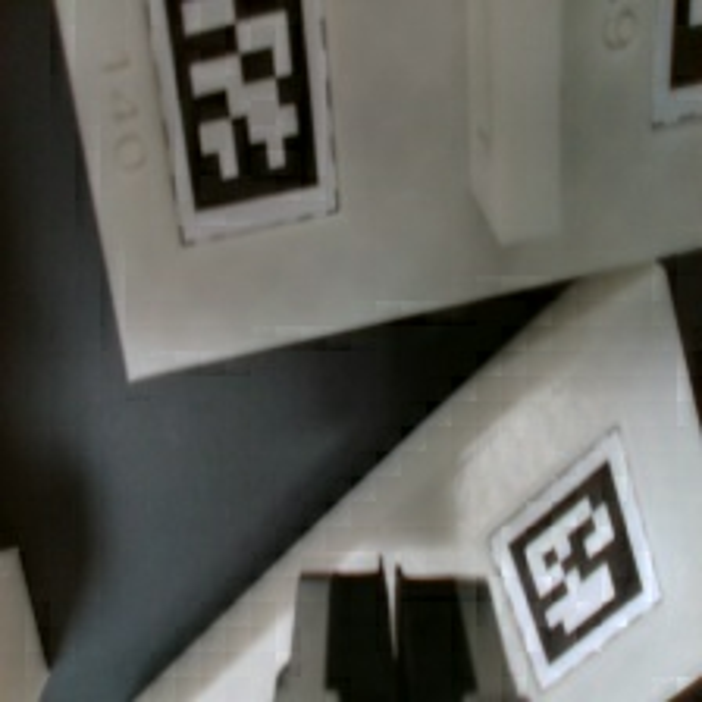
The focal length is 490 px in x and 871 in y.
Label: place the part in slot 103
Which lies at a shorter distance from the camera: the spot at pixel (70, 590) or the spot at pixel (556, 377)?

spot at pixel (556, 377)

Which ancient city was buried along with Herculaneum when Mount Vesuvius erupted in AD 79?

Pompeii was buried along with Herculaneum in that eruption.

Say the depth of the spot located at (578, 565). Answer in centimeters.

9.7

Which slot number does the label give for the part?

The label says the part goes in slot 103.

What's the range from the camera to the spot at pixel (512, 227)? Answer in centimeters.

6.3

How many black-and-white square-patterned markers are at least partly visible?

Three

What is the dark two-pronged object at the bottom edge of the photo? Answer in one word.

Gripper

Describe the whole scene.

Pale, flat-faced pieces carrying black-and-white patterned markers sit against a dark grey surface. One has raised or engraved digits near its marker, and the dark jaws of a gripper reach in from the bottom edge. The picture is slightly blurry.

